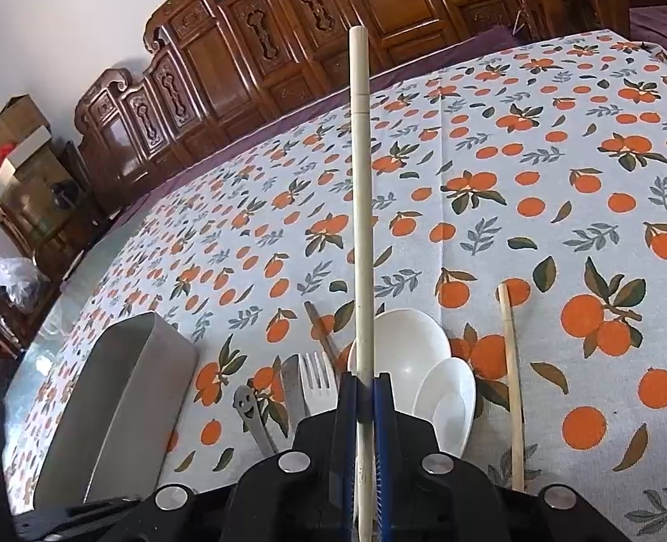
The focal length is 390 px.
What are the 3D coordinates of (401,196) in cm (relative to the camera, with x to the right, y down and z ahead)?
(6.0, -6.7, 34.4)

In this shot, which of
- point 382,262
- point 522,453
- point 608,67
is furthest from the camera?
point 608,67

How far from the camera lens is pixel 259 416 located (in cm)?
24.8

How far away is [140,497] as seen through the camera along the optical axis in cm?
23.2

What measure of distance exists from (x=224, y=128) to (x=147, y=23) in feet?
2.01

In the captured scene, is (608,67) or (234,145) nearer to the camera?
(608,67)

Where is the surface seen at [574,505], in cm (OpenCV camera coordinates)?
(4.7, 4.6, 5.6)

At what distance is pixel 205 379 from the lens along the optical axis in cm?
30.6

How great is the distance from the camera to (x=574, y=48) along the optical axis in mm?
412

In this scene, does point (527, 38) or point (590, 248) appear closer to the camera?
point (590, 248)

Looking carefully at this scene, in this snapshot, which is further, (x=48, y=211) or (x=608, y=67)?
(x=48, y=211)

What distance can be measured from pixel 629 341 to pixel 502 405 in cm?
7.4

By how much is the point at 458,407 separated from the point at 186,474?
0.655ft

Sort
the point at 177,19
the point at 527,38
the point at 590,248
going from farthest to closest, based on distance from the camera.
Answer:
the point at 177,19, the point at 527,38, the point at 590,248

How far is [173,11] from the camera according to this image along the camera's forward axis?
47.69 inches

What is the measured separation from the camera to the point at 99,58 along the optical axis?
4.737ft

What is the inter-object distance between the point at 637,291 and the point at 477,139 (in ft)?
0.77

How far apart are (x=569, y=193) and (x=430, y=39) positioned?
41.18 inches

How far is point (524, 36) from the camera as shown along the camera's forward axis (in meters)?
0.80

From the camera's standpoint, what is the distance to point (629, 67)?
31.5 centimetres

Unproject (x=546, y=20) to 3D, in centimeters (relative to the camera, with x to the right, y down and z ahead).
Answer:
(36.8, -46.0, 52.3)

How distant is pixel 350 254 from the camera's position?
320mm

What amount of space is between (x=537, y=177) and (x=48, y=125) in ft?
8.34
